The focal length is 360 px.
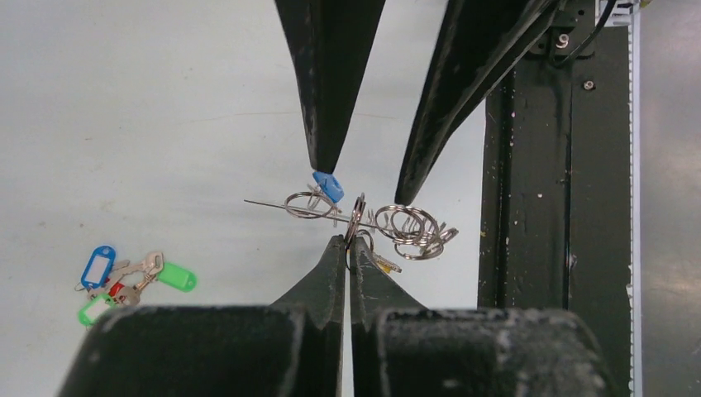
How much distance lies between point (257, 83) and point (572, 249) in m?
0.386

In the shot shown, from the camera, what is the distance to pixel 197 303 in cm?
38.9

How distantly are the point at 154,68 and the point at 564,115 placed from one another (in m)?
0.477

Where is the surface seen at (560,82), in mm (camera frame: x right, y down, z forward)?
(223, -125, 378)

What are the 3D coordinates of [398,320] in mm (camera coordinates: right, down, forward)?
(4, 12, 34)

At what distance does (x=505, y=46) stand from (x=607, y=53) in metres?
0.400

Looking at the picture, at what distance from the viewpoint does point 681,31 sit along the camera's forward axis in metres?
0.375

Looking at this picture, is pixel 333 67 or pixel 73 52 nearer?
pixel 333 67

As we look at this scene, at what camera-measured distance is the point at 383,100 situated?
40.0 cm

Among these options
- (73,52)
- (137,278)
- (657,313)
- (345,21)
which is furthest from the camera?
(73,52)

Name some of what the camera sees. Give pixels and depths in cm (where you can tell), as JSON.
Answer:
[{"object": "table", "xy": [124, 107], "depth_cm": 43.0}, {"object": "blue-tagged key", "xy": [330, 187]}, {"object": "loose keys", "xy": [132, 277], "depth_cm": 39.8}]

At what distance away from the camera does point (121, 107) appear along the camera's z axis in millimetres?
430

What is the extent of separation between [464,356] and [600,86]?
1.457ft

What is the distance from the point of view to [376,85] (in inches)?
15.87

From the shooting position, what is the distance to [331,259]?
113 millimetres

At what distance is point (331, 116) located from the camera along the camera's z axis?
0.109m

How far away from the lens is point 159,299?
39.3 cm

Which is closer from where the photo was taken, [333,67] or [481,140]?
[333,67]
